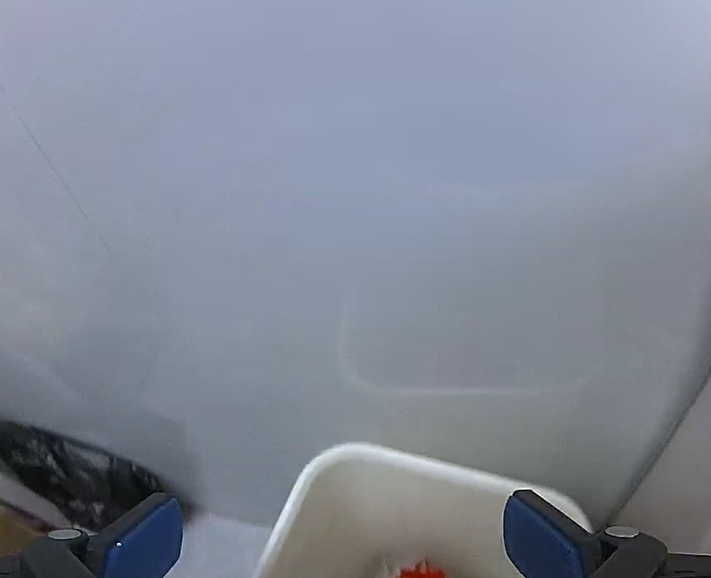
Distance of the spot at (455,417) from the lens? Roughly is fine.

~39 centimeters

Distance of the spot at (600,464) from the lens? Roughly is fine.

~40 centimeters

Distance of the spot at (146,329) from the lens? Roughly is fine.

~40 centimeters

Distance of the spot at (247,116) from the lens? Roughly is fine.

~23 centimeters

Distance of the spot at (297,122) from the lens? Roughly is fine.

~23 centimeters

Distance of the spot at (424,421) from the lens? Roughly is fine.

~40 centimeters

